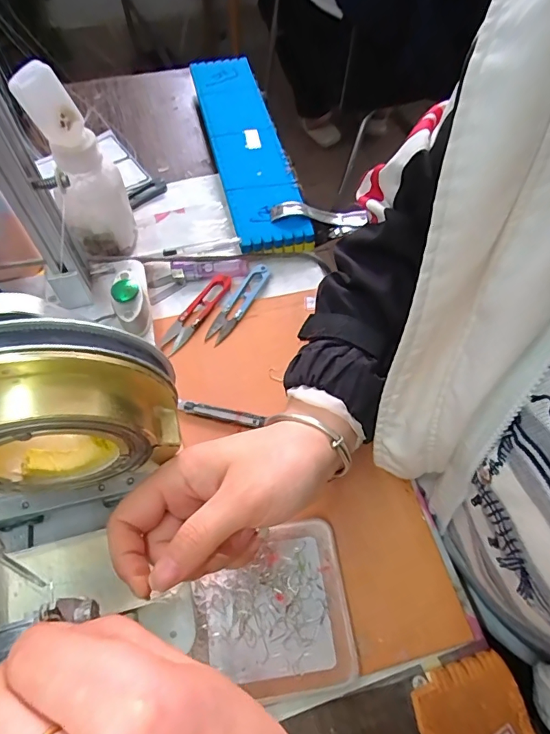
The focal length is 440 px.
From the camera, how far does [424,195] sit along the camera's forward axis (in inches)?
11.74

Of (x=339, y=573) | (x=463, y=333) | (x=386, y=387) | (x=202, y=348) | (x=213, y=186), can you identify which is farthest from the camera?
(x=213, y=186)

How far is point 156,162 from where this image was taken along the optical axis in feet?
1.820

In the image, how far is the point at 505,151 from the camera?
0.173 meters

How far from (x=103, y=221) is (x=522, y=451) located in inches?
15.58

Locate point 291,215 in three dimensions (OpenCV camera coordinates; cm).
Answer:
(1.8, -16.3, 47.4)

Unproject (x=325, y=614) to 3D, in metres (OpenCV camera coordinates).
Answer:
(0.035, 0.173, 0.309)

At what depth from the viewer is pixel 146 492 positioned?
0.776ft

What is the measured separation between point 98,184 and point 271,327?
0.671 feet

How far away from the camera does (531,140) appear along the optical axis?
6.67 inches

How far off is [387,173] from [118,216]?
26.0 cm

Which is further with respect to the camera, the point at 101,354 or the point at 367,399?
the point at 367,399

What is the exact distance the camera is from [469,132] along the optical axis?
7.00 inches

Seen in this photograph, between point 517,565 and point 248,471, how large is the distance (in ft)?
0.486

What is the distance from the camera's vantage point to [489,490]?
0.783 feet

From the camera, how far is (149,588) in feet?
0.701

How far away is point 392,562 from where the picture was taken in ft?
1.076

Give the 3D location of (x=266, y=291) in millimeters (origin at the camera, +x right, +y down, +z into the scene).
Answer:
(-9, -78, 453)

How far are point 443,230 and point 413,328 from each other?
0.052 m

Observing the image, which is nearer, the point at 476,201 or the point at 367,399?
the point at 476,201

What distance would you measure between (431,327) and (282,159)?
1.236 feet

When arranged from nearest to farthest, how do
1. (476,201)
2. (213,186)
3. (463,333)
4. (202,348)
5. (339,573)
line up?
(476,201) → (463,333) → (339,573) → (202,348) → (213,186)

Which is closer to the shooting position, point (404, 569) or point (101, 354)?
point (101, 354)
